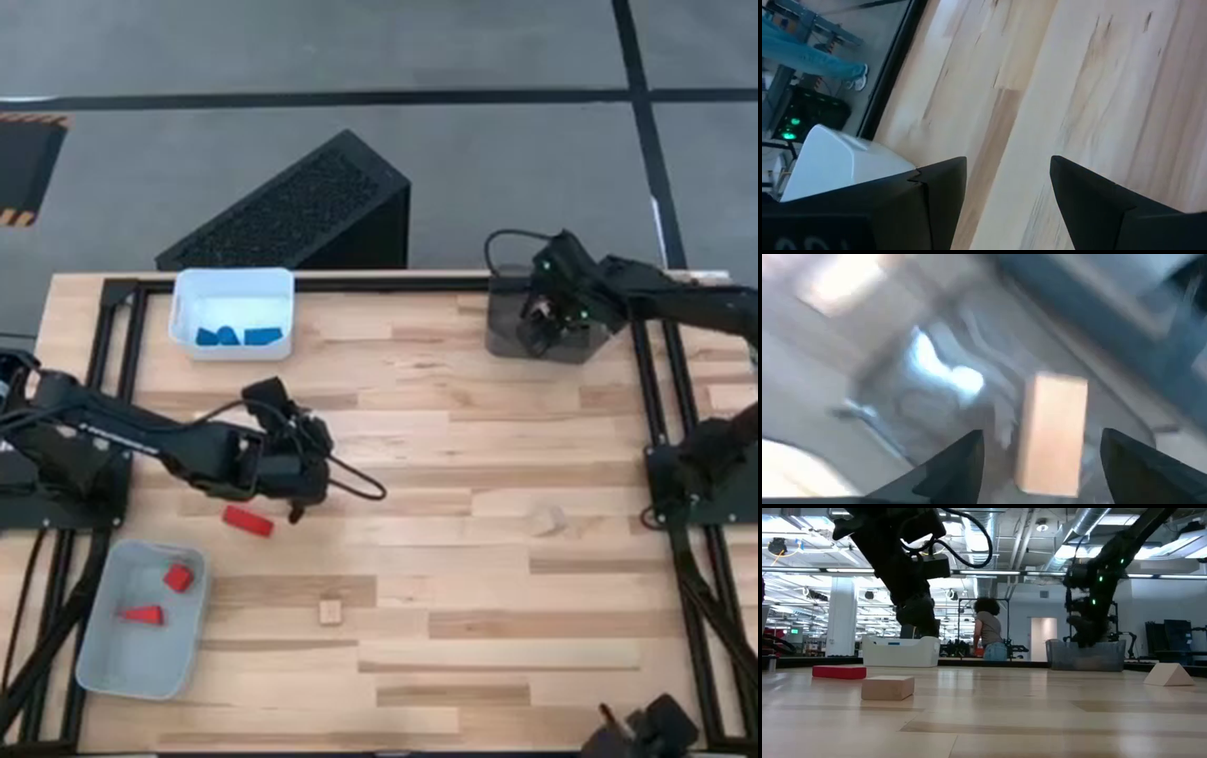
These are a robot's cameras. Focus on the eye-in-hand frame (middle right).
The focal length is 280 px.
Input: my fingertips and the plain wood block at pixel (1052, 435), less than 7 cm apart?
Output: Yes
